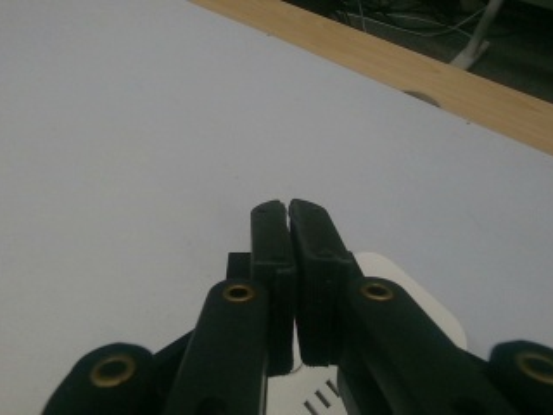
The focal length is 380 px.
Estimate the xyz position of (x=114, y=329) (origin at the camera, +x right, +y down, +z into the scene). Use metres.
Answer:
(-0.086, 0.065, 0.193)

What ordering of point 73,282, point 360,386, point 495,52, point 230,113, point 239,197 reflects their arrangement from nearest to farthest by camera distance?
point 360,386 → point 73,282 → point 239,197 → point 230,113 → point 495,52

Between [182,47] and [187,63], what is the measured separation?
26mm

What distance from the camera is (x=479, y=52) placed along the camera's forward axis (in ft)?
3.925

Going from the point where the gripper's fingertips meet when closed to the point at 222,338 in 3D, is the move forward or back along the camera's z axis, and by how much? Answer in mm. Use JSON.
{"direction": "back", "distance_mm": 56}

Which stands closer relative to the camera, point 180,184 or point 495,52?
point 180,184

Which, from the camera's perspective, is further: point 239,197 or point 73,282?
point 239,197

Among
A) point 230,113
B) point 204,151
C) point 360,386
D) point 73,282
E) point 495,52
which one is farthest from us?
point 495,52

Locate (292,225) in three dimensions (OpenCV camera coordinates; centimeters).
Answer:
(0.4, 0.4, 9.3)

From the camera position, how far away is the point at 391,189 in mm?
260

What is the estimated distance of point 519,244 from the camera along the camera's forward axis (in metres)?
0.242

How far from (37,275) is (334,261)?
20.2 cm

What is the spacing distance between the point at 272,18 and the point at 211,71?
104 millimetres

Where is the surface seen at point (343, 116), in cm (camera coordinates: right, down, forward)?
(5.1, -7.1, 30.0)

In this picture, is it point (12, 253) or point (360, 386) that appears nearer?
point (360, 386)

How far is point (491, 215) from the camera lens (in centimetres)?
25.3

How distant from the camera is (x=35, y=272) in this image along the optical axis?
0.208 m

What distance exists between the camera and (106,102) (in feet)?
0.976

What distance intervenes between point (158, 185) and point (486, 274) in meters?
0.210

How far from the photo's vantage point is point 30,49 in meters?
0.337

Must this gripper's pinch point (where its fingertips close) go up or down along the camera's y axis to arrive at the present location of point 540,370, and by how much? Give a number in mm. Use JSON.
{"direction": "down", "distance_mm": 16}

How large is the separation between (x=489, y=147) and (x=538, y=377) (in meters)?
0.272

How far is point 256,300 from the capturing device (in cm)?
6.7

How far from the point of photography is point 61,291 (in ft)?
0.665

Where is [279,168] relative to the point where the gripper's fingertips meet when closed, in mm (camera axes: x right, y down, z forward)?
(2, -34, 152)

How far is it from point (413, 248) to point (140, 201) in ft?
0.574

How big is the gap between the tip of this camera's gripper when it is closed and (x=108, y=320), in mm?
134
